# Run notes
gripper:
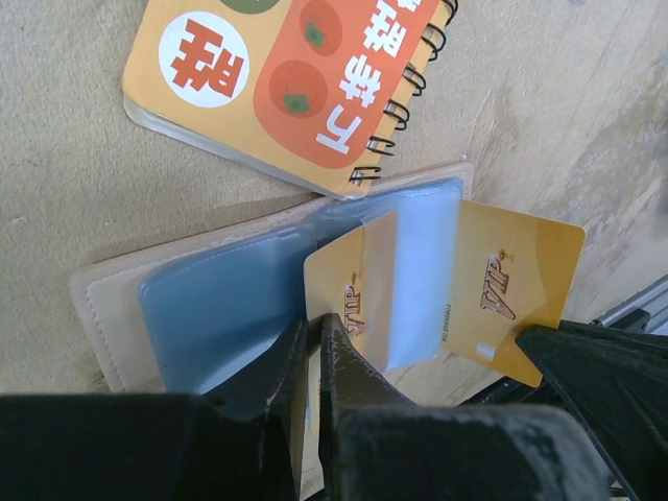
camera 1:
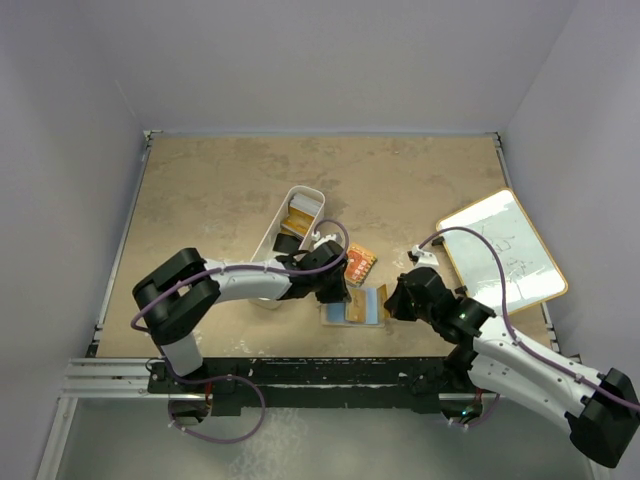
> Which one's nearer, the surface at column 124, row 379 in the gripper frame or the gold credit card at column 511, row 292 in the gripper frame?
Between the surface at column 124, row 379 in the gripper frame and the gold credit card at column 511, row 292 in the gripper frame, the one closer to the camera is the surface at column 124, row 379 in the gripper frame.
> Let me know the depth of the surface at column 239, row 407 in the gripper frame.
The distance from the camera to the surface at column 239, row 407 in the gripper frame is 6.9 cm.
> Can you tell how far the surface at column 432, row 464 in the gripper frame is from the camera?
The surface at column 432, row 464 in the gripper frame lies at roughly 3.0 cm from the camera.
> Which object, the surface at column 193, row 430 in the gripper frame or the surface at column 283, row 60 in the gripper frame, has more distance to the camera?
Given the surface at column 193, row 430 in the gripper frame and the surface at column 283, row 60 in the gripper frame, the farther one from the lens is the surface at column 283, row 60 in the gripper frame.
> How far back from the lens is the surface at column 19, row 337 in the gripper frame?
The surface at column 19, row 337 in the gripper frame has a depth from the camera of 11.5 cm.
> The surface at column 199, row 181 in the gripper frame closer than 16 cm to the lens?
yes
